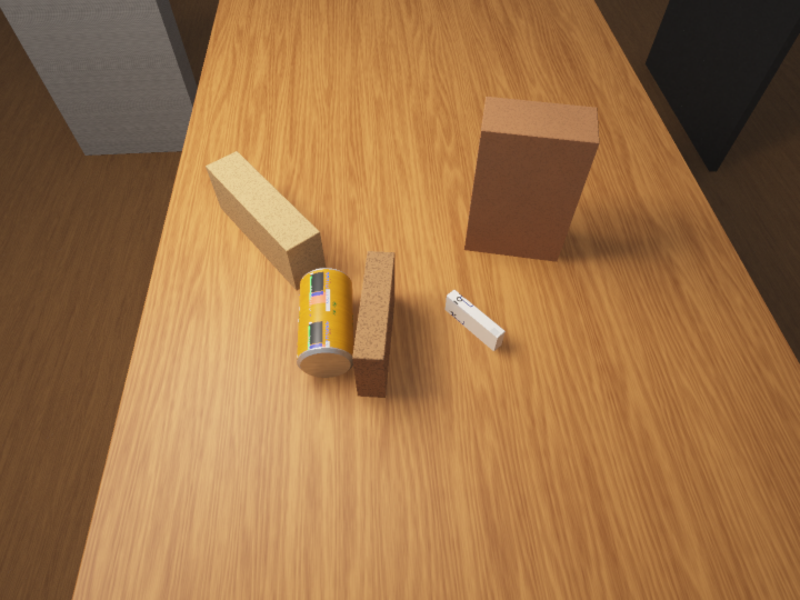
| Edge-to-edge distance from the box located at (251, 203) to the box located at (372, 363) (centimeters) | 7 centimeters |
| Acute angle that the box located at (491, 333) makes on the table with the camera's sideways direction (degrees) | 48 degrees |
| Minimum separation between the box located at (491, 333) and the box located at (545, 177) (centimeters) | 10 centimeters |
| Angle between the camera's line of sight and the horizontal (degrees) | 54 degrees |
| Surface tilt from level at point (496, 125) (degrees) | 0 degrees |
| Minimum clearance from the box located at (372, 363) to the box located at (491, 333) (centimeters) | 7 centimeters |
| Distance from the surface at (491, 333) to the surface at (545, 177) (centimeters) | 20 centimeters |
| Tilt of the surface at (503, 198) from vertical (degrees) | 0 degrees |
